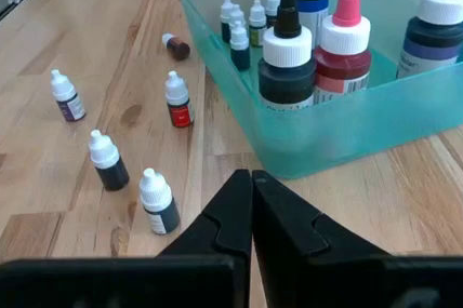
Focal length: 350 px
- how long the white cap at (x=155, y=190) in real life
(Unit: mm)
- Around 24 mm long.
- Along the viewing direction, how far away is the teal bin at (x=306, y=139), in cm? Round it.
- The teal bin at (x=306, y=139) sits about 21 cm away.
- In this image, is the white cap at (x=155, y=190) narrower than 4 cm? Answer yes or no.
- yes
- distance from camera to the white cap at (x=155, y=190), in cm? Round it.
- I'd estimate 20 cm.
